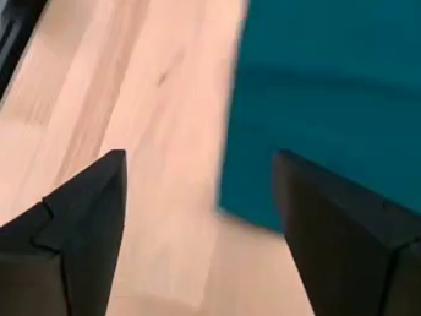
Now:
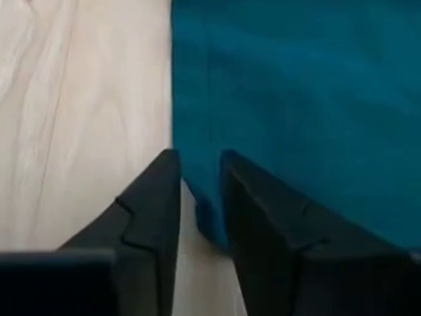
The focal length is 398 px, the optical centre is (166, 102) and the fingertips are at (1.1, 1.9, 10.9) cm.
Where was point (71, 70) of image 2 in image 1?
[176, 129]
